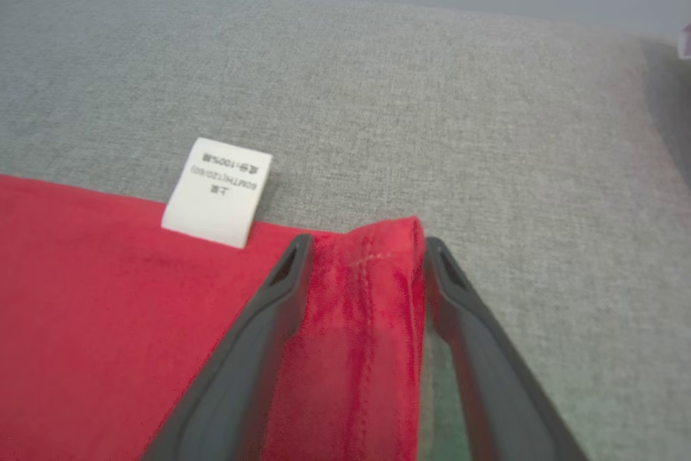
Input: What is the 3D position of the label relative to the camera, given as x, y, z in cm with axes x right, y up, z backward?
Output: (-4.5, 1.4, -9.6)
